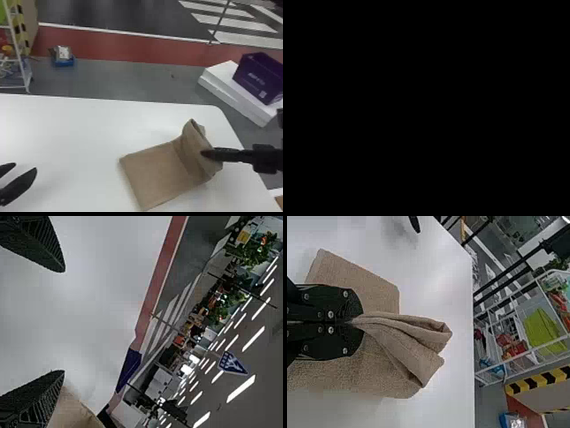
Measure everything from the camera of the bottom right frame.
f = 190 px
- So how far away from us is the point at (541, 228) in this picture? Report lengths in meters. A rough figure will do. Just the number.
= 9.78
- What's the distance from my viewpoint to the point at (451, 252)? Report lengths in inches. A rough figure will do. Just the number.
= 35
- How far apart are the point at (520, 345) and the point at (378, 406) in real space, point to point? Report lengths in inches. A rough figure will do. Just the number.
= 64
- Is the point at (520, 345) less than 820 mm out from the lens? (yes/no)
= no
